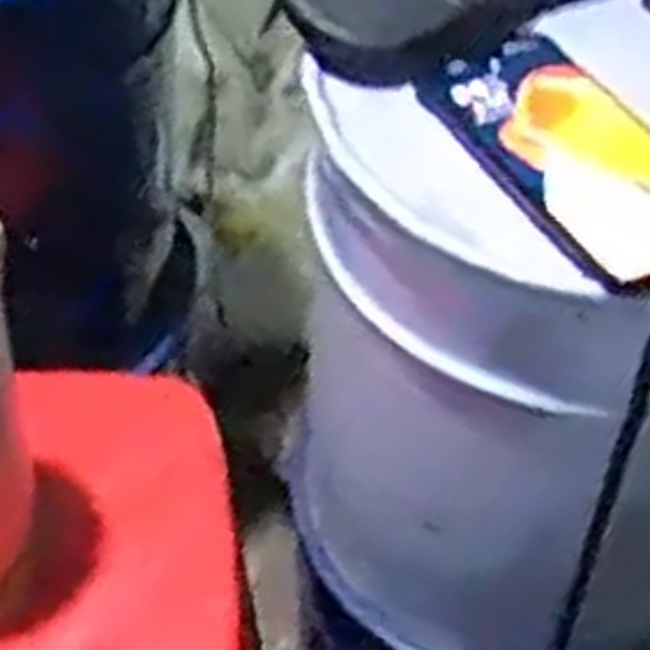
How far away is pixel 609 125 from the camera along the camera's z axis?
73.0cm

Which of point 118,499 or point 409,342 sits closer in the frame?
point 409,342

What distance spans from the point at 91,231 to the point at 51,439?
0.311 metres

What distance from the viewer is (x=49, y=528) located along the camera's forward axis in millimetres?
840

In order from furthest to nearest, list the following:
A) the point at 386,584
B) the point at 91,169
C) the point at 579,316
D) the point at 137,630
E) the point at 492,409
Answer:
the point at 91,169 → the point at 386,584 → the point at 137,630 → the point at 492,409 → the point at 579,316

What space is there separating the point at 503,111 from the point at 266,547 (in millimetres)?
725

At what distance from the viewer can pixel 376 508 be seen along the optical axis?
2.958 feet

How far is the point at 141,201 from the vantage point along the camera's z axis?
1122mm

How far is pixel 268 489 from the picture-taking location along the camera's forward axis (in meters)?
1.365

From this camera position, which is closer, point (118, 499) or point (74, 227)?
point (118, 499)

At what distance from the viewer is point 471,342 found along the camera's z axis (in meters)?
0.701

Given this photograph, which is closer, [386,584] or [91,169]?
[386,584]

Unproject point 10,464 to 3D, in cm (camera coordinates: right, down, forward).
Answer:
(-15.1, 6.7, 72.3)

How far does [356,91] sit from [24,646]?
332 mm

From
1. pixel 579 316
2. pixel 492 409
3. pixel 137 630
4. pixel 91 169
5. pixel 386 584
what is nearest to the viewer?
pixel 579 316

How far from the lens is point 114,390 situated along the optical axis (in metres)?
0.885

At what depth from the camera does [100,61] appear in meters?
1.041

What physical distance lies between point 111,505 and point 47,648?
0.100m

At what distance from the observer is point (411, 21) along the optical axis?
0.743m

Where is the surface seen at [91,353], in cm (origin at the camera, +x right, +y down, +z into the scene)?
(-18.4, 2.3, 118.5)

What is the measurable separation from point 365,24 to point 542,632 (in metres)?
0.373

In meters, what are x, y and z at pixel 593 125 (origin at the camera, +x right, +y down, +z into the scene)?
(0.128, -0.096, 0.729)

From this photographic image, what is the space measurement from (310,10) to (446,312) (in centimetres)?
15.9
